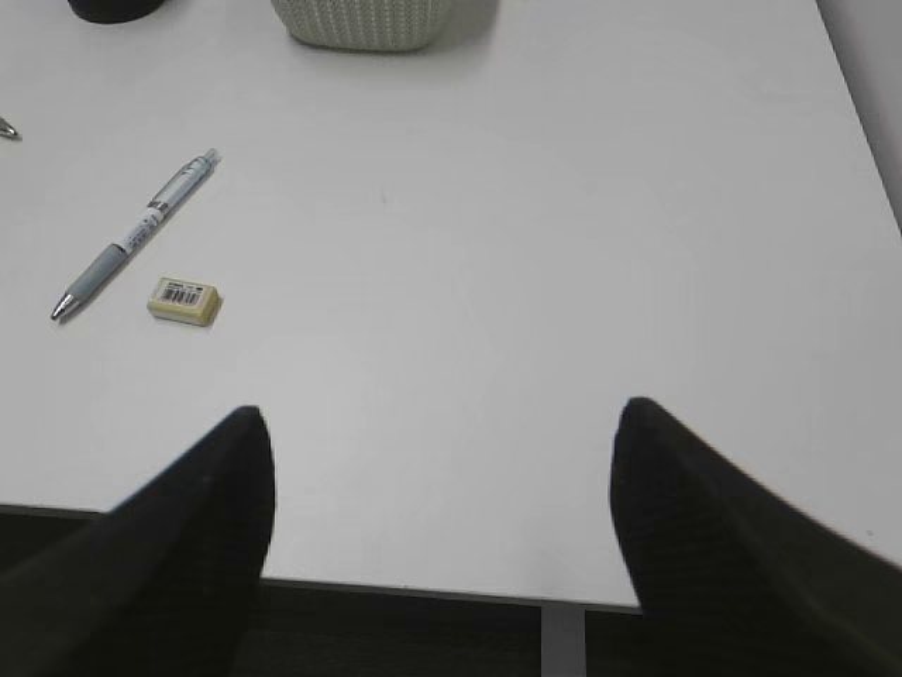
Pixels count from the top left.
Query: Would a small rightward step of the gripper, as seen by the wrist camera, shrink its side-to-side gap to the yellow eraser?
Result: No
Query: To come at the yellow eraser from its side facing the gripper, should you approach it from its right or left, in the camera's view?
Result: Right
